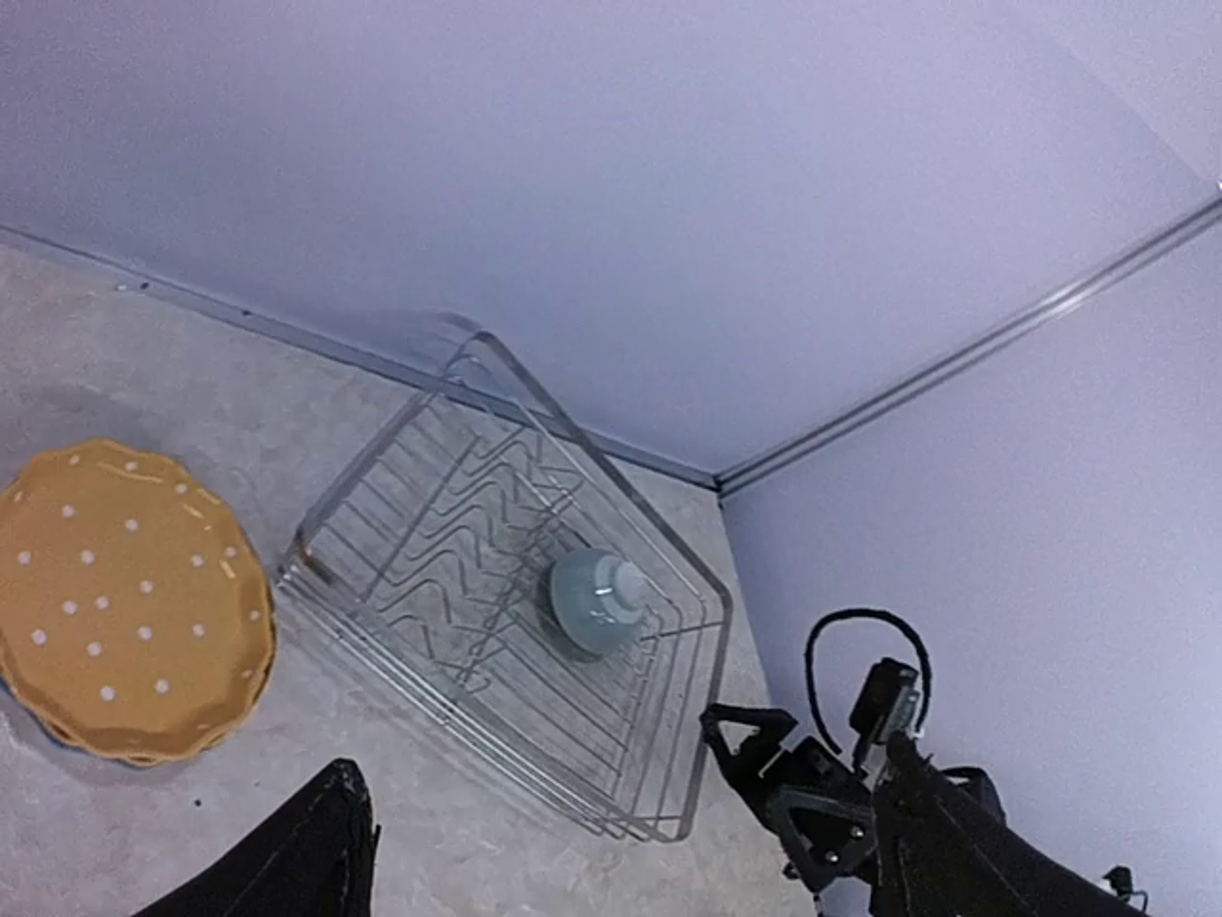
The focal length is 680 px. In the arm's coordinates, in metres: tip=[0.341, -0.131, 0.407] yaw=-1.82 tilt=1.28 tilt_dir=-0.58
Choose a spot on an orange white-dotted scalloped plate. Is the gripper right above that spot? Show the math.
Orange white-dotted scalloped plate: at (138, 629)
Spot straight below the gripper: (148, 826)
Error right in the picture ≈ -0.043 m
Error up in the picture ≈ 0.106 m
Picture right, in the arm's axes = (cos(yaw), sin(yaw)) = (cos(-1.82), sin(-1.82)) = (-0.247, -0.969)
Picture up, in the arm's axes = (-sin(yaw), cos(yaw)) = (0.969, -0.247)
Move = error right × picture right + error up × picture up = -0.043 × (-0.247, -0.969) + 0.106 × (0.969, -0.247) = (0.113, 0.015) m
Goal = tip + move = (0.341, -0.131) + (0.113, 0.015) = (0.454, -0.116) m
Distance to move = √(0.113² + 0.015²) = 0.114 m
Lined up (within 0.02 m)? 0.114 ≥ 0.02, so no
